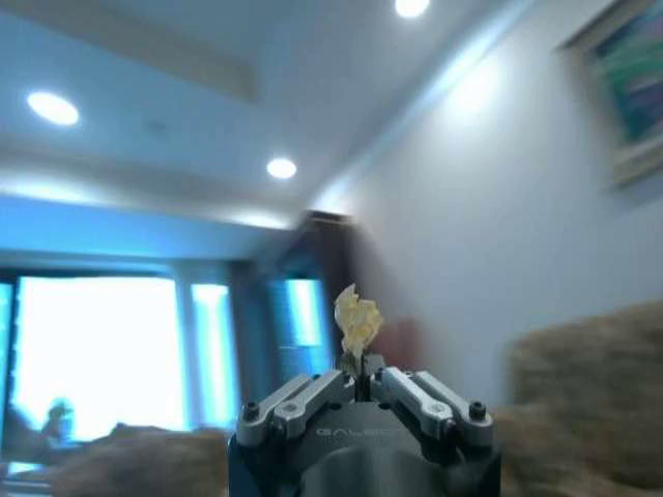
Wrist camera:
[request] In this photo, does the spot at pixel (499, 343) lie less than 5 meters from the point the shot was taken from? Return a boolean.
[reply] true
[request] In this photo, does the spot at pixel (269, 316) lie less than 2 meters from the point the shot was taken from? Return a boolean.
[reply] false
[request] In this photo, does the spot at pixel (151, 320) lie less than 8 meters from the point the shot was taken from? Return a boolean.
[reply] true
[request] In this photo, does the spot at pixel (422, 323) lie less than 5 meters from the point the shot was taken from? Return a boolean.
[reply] true
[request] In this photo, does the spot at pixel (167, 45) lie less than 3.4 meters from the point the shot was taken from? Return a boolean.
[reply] true
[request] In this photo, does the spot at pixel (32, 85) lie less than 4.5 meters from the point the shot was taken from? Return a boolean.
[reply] true
